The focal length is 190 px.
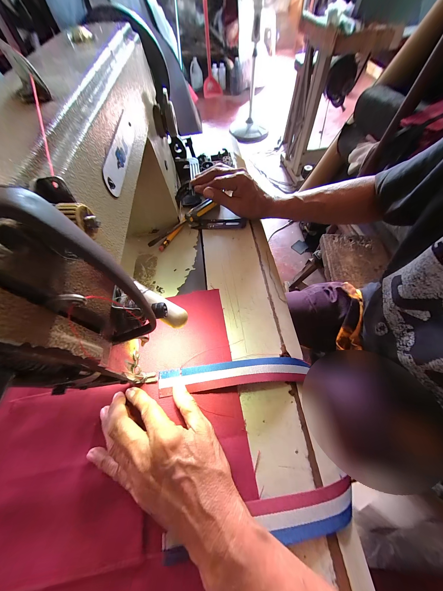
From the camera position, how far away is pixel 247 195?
0.330 meters

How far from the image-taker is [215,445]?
182 millimetres

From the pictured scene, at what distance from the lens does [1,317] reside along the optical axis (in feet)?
0.199

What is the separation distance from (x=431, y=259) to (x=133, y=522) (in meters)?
0.427

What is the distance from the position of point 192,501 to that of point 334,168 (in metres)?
1.459

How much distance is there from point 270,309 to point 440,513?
71.4 cm

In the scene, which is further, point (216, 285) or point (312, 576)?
point (216, 285)

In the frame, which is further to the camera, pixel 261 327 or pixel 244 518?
pixel 261 327

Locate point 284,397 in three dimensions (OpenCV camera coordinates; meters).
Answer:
(0.075, 0.120, 0.223)

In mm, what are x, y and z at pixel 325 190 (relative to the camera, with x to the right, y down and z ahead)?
(194, -195, 353)

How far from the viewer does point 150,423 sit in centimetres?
18.3

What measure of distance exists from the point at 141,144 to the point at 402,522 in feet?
3.058

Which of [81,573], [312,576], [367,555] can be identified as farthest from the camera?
[367,555]

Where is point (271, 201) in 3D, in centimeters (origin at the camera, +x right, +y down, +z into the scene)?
(9.1, -17.2, 34.7)

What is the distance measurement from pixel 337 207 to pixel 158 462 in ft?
1.501

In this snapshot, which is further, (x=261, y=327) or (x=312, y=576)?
(x=261, y=327)

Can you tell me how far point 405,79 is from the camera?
0.818 metres

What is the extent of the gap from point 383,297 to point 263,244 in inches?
8.26

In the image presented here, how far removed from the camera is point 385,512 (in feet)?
1.615

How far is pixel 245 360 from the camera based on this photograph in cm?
23.8

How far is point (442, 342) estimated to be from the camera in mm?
214

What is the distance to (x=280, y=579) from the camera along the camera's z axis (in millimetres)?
132

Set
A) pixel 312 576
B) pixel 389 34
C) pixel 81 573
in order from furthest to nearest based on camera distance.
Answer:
pixel 389 34
pixel 81 573
pixel 312 576
